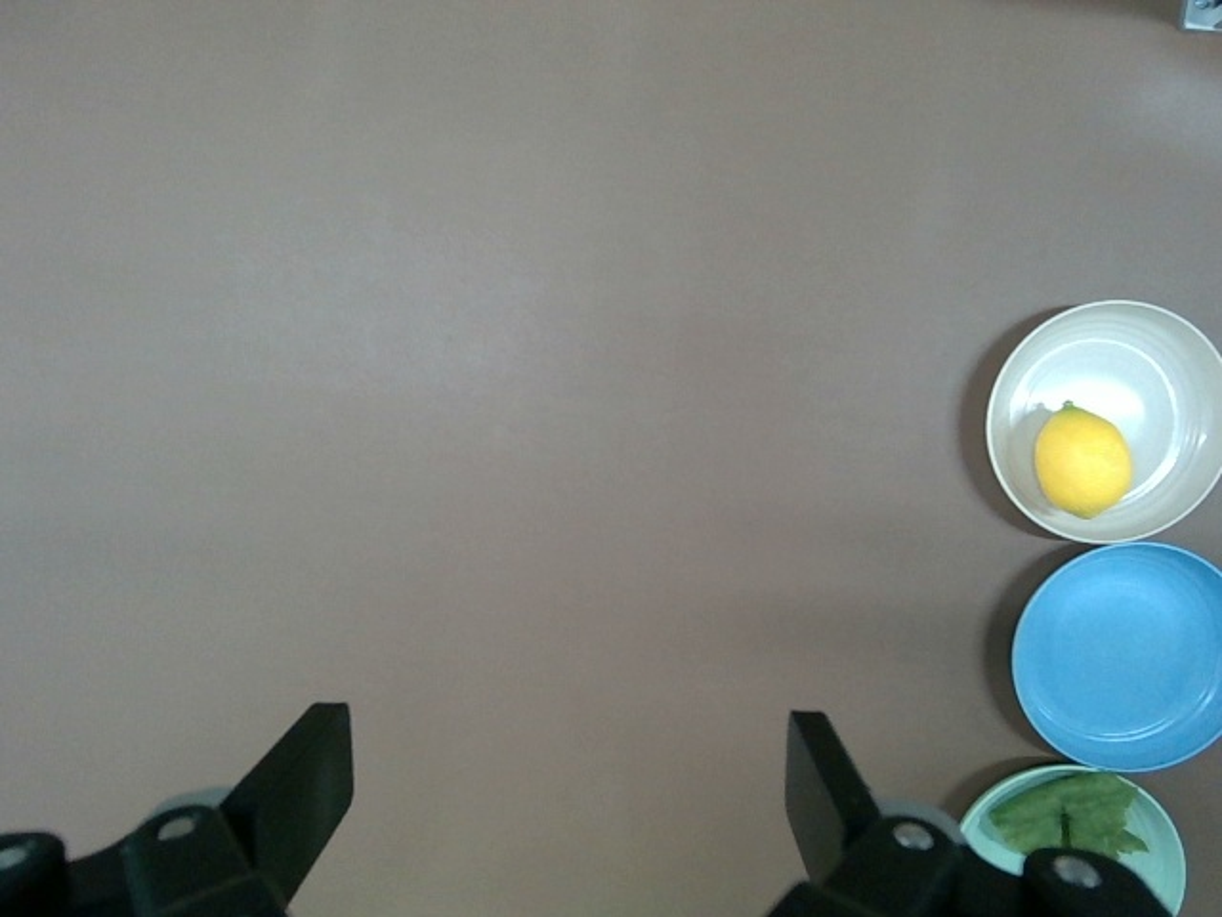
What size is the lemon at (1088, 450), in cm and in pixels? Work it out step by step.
True size: about 7.6 cm
Edges: (1060, 507), (1104, 419)
Size in the image = sqrt((1104 - 1060)^2 + (507 - 419)^2) = 98 px
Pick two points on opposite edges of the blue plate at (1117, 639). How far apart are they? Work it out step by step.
True size: about 19.7 cm
Edges: (1116, 545), (1116, 770)
Size in the image = 770 - 545 = 225 px
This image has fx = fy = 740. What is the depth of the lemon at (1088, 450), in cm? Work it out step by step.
Depth = focal length * true size / size in the image = 740 * 7.6 / 98 = 57.4 cm
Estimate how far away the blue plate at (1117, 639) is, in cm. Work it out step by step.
Depth = focal length * true size / size in the image = 740 * 19.7 / 225 = 64.8 cm
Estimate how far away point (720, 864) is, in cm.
67.0
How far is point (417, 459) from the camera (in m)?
0.649
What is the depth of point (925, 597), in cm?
64.1
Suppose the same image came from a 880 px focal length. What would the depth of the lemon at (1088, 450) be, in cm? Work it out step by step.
Depth = focal length * true size / size in the image = 880 * 7.6 / 98 = 68.2 cm
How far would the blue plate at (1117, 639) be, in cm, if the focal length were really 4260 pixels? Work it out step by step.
Depth = focal length * true size / size in the image = 4260 * 19.7 / 225 = 373.0 cm
